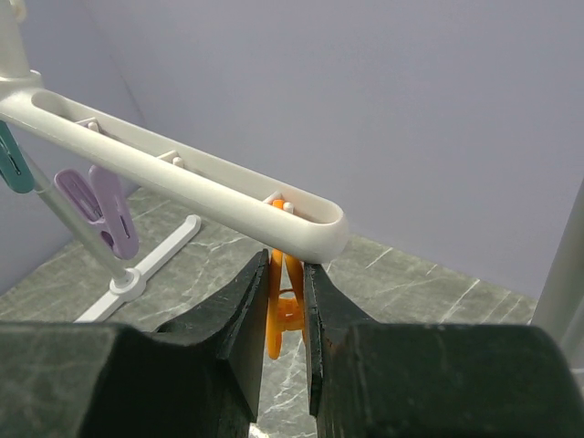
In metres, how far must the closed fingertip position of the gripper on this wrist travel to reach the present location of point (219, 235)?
0.61

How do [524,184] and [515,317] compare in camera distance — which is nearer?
[524,184]

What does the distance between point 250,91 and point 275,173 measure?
17.3 centimetres

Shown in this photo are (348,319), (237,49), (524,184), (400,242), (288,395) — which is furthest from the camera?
(400,242)

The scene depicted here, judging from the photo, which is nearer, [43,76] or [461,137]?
[461,137]

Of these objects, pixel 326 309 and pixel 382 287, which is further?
pixel 382 287

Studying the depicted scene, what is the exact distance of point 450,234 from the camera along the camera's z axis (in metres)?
0.56

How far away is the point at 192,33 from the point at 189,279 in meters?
0.43

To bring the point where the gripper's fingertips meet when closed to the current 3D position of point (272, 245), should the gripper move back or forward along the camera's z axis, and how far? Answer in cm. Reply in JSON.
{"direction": "back", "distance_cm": 2.2}

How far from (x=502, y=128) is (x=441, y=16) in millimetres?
143

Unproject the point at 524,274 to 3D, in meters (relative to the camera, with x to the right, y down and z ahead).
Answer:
(0.335, 0.085, 0.528)

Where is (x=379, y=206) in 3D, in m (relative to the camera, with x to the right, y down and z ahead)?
(0.136, -0.017, 0.609)

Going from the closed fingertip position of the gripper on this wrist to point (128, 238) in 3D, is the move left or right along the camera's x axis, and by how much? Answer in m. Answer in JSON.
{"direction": "left", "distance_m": 0.093}

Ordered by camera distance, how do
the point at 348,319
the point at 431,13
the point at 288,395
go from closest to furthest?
1. the point at 348,319
2. the point at 431,13
3. the point at 288,395

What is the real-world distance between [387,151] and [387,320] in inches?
10.12

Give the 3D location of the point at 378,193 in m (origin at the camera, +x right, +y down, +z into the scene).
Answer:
(0.131, -0.038, 0.591)

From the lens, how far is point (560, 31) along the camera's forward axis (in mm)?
324

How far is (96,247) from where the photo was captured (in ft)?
1.89

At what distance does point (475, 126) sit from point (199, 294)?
1.672ft

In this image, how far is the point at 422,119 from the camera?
46.1 cm

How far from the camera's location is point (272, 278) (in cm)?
13.5

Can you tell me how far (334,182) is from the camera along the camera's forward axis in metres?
0.63

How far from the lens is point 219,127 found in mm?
722

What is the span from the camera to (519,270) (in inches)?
20.81

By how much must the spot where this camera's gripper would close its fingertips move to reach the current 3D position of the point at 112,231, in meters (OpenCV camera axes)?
(-0.098, -0.010, 0.049)

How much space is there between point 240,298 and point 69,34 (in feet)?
2.74

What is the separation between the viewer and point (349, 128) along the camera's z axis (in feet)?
1.76
